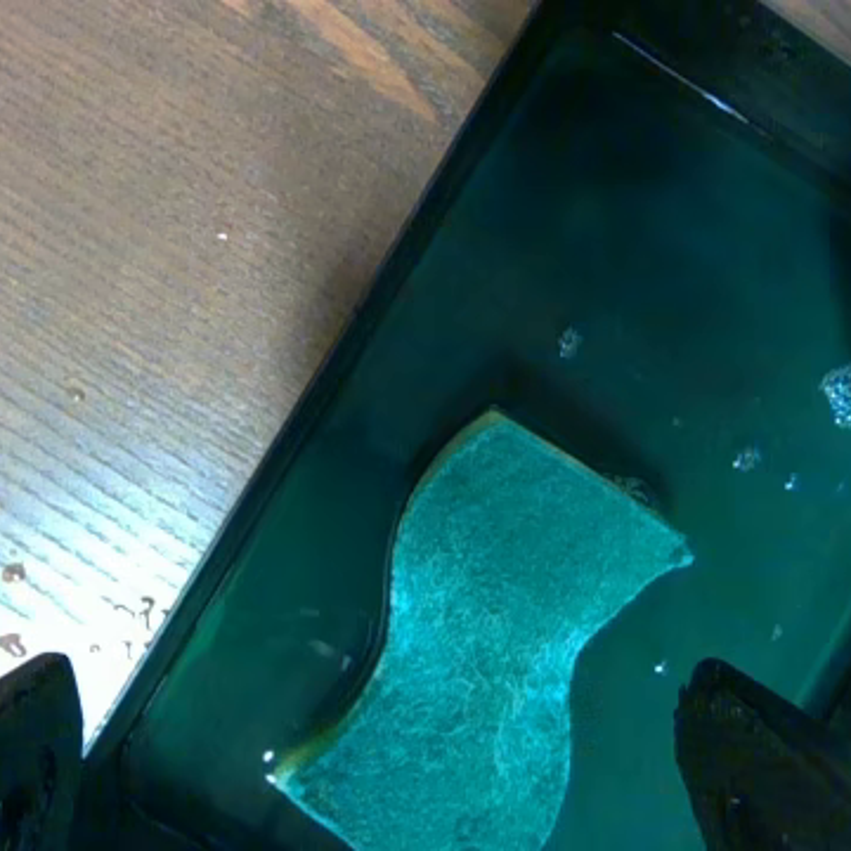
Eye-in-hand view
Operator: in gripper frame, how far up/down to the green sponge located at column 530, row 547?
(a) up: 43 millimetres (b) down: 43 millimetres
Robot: (b)
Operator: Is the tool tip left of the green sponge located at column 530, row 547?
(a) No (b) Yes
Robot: (b)
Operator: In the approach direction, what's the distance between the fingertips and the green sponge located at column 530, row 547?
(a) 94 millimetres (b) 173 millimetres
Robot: (a)
